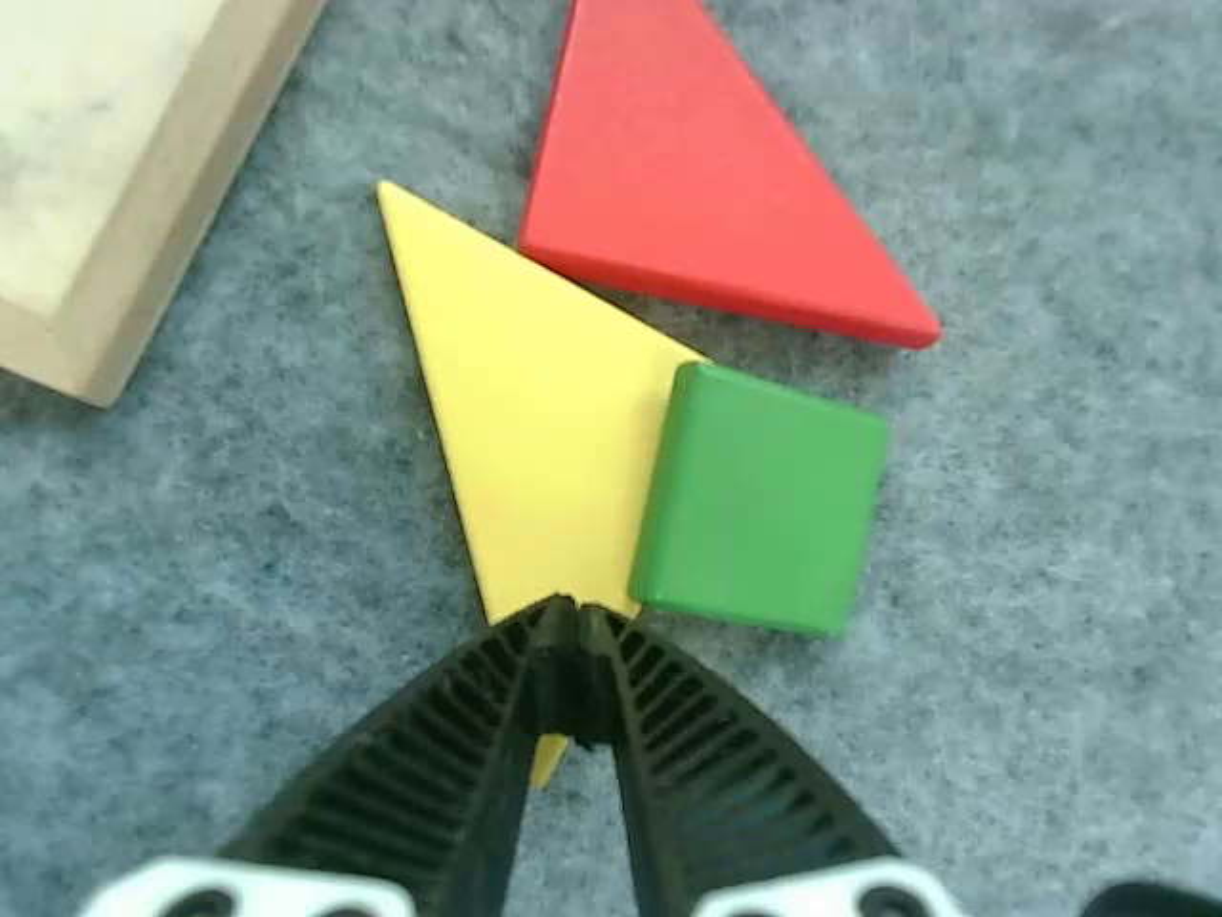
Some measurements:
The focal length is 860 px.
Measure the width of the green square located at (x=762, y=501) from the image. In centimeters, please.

Roughly 3.3 cm

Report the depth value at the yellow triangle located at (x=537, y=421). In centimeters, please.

Roughly 12.8 cm

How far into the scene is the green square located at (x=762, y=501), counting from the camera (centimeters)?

Roughly 12.4 cm

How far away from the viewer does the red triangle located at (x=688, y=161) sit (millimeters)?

Roughly 136 mm

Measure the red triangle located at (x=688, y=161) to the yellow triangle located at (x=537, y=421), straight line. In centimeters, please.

Roughly 4.8 cm

